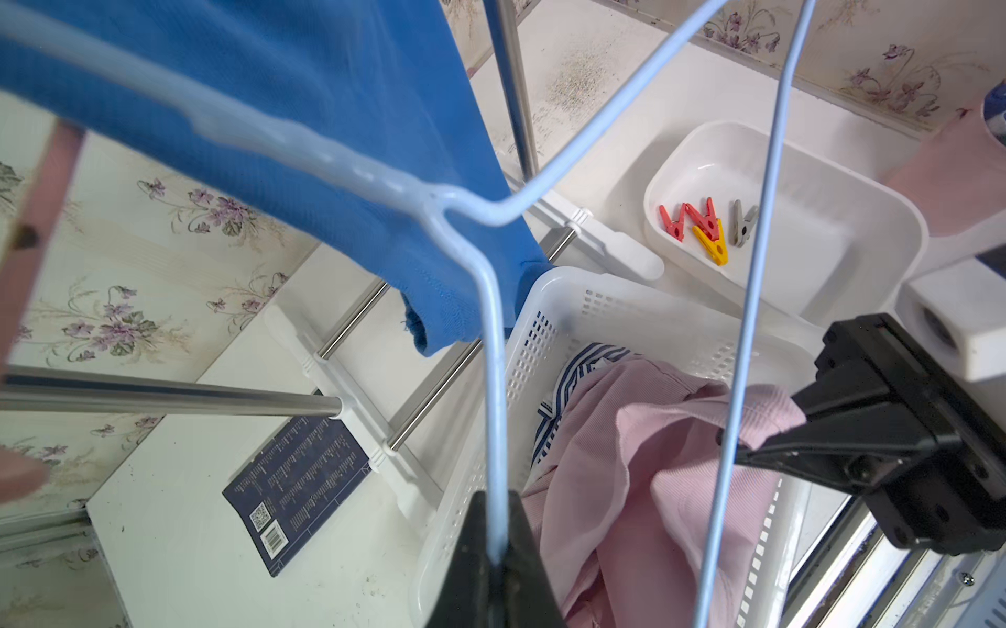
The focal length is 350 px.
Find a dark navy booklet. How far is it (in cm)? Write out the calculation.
Location: (296, 484)
Endpoints: (258, 454), (328, 518)
Size in pixels = √((328 - 258)² + (518 - 454)²) = 95 px
Actual size ≈ 13.2 cm
Distance = focal length · actual size / size in pixels = 350 · 13.2 / 95 = 48.6 cm
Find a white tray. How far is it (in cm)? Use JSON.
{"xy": [850, 229], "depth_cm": 39.4}
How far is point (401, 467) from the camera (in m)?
0.42
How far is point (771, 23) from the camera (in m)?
0.51
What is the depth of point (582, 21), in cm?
58.1
